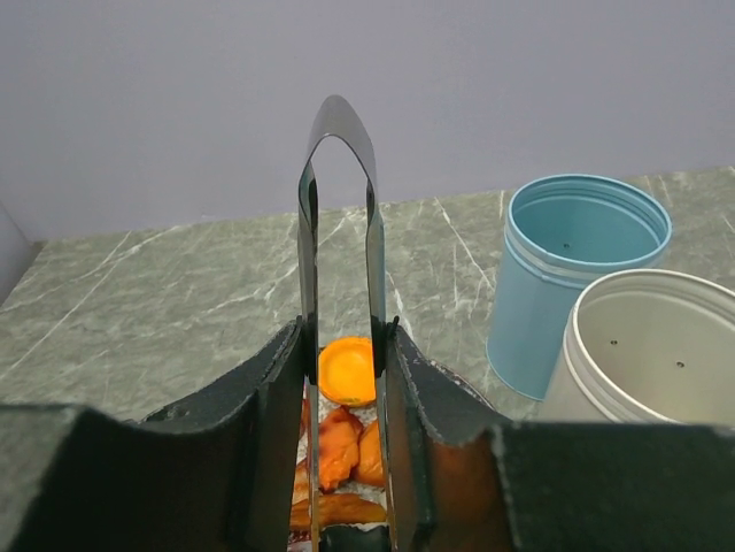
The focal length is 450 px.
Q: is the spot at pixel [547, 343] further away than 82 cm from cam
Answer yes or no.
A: no
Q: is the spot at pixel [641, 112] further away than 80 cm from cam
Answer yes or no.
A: no
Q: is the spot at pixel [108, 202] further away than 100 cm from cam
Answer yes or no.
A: no
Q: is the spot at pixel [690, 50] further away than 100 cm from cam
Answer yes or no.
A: no
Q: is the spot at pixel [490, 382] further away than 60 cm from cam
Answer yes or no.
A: no
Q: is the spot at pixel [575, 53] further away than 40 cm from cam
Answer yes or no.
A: yes
